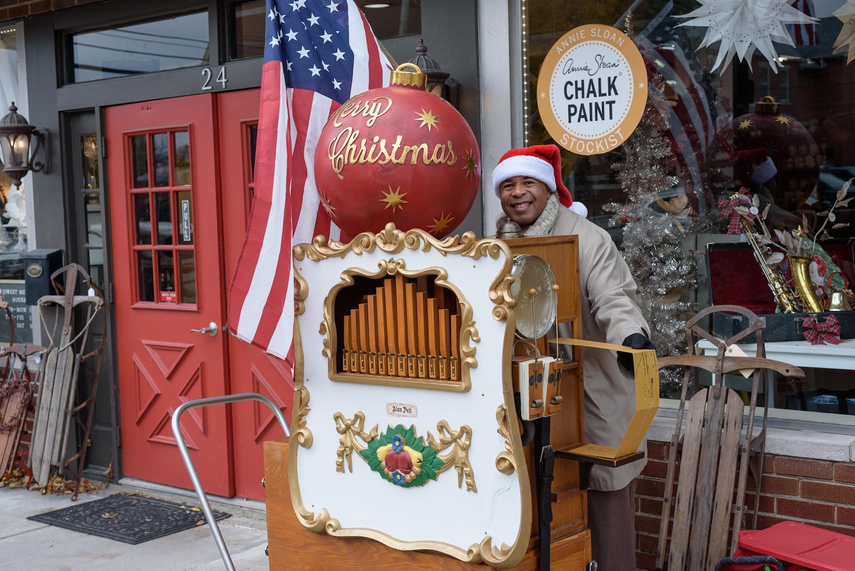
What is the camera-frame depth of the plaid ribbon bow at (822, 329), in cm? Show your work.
Opposite edges: (802, 329), (840, 329)
Physical span parallel to the image plane ≈ 15.9 cm
Span in the image = 840 − 802 = 38 px
Focal length ≈ 890 px
Depth = focal length × physical span / span in the image = 890 × 15.9 / 38 = 372.4 cm
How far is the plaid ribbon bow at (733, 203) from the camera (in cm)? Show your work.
Opposite edges: (743, 187), (727, 233)
Physical span parallel to the image plane ≈ 21.4 cm
Span in the image = √((743 − 727)² + (233 − 187)²) = 49 px
Depth = focal length × physical span / span in the image = 890 × 21.4 / 49 = 388.7 cm
